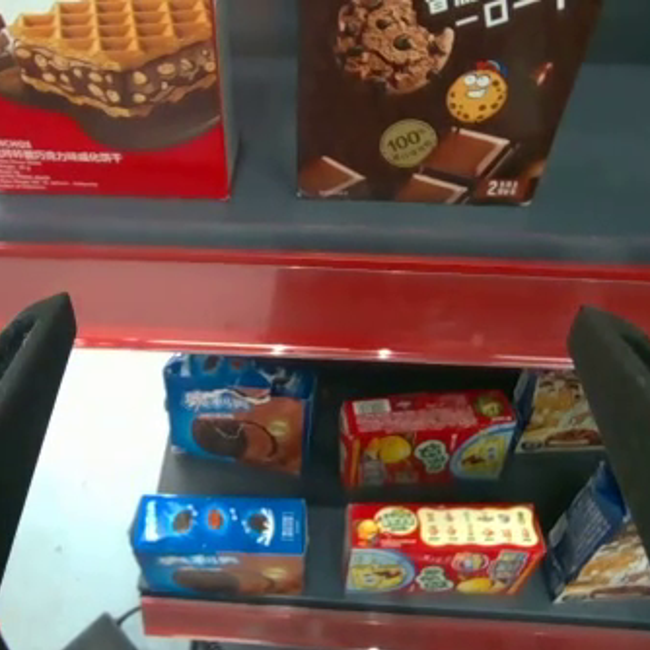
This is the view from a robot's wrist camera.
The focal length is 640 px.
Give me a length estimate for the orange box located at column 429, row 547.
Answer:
Maybe 15.3 centimetres.
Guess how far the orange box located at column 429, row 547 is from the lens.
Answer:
Roughly 49.7 centimetres from the viewpoint.
